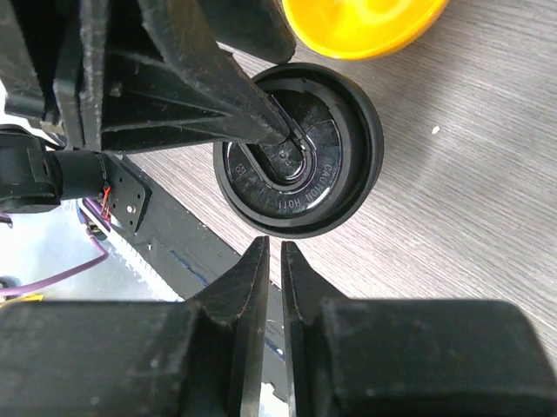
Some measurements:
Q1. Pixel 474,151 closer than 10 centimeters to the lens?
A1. No.

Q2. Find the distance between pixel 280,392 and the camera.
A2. 34.4 centimeters.

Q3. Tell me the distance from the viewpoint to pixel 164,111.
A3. 11.9 centimeters.

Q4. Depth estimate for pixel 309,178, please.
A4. 16.0 centimeters.

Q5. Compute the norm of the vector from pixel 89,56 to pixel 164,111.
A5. 4.6 centimeters.

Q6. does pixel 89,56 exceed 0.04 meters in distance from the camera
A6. Yes.

